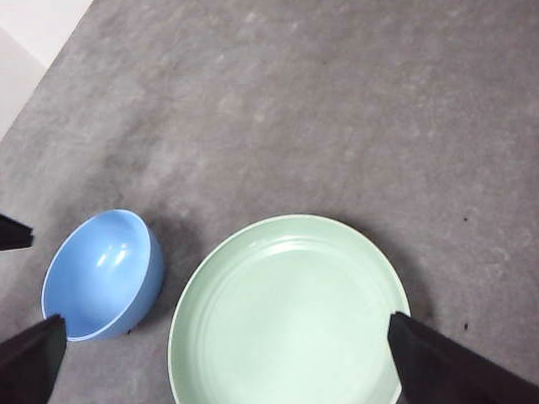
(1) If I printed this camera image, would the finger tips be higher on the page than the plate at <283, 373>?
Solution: Yes
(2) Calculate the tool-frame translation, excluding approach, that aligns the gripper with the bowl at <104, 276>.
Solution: Left 13.6 cm and down 16.8 cm
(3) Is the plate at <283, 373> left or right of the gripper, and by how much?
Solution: Right 4.3 cm
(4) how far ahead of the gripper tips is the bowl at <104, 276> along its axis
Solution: 33.9 cm
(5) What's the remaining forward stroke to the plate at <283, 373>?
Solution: 18.0 cm
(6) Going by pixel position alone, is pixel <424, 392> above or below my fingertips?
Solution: Below
